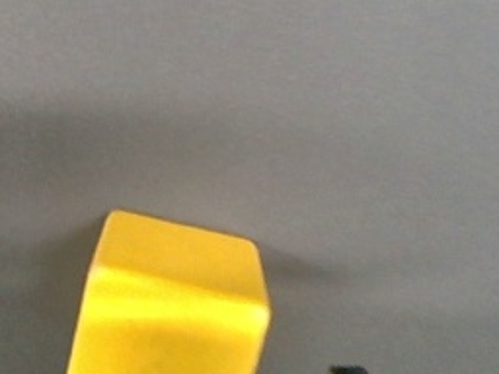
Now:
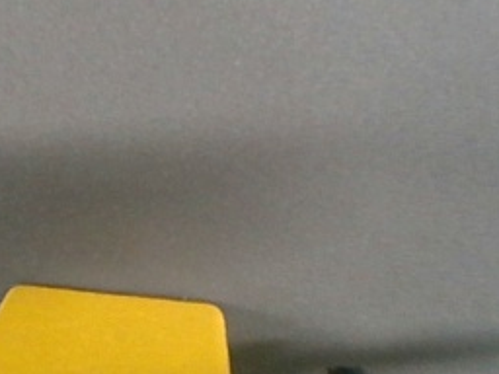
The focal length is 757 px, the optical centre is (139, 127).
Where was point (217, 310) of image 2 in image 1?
[253, 245]
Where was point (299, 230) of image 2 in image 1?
[317, 198]
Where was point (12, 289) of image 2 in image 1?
[112, 213]
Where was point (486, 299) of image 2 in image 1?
[438, 261]
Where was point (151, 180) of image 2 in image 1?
[220, 150]
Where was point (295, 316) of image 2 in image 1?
[305, 257]
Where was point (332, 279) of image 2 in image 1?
[334, 234]
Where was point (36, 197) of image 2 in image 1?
[138, 152]
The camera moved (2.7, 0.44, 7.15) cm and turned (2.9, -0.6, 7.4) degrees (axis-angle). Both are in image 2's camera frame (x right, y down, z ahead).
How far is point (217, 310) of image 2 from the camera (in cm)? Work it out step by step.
In image 1: (253, 245)
Lens distortion: small
Without the rotation = (253, 245) rotated by (-2.9, 0.6, -7.4) degrees = (279, 268)
Parallax in x = 279 − 217 = 62 px
Pixels from centre = 279 − 139 = 140 px
Depth = (focal length × move right − pixels from centre × move ahead) / parallax = (757 × 2.7 − 140 × 7.15) / 62 = (2043.9 − 1001) / 62 = 1042.9 / 62 = 16.8 cm
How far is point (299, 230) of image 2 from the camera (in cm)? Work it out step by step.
In image 1: (317, 198)
Lens distortion: small
Without the rotation = (317, 198) rotated by (-2.9, 0.6, -7.4) degrees = (337, 213)
Parallax in x = 337 − 299 = 38 px
Pixels from centre = 337 − 139 = 198 px
Depth = (focal length × move right − pixels from centre × move ahead) / parallax = (757 × 2.7 − 198 × 7.15) / 38 = (2043.9 − 1415.7) / 38 = 628.2 / 38 = 16.5 cm
